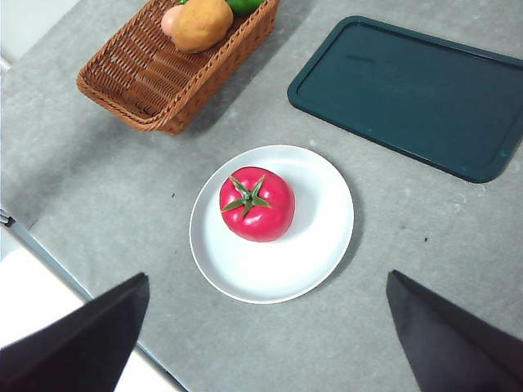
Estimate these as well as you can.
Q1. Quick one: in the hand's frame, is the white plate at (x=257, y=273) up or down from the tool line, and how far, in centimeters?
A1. 14.9 centimeters down

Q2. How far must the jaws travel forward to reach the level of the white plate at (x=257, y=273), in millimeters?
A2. 234 millimeters

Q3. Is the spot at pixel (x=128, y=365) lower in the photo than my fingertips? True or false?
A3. true

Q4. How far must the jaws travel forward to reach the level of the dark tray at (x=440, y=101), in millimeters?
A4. 331 millimeters

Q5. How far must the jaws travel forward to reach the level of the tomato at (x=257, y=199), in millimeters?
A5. 236 millimeters

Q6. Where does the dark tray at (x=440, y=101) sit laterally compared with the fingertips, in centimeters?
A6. 19.7 centimeters right

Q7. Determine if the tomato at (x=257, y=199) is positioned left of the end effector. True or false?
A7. true

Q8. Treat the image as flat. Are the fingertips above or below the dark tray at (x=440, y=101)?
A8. below

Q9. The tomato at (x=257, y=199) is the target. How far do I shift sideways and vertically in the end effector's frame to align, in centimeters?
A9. 1.1 centimeters left, 6.5 centimeters down

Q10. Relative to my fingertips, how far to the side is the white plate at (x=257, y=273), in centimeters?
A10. 1.2 centimeters left

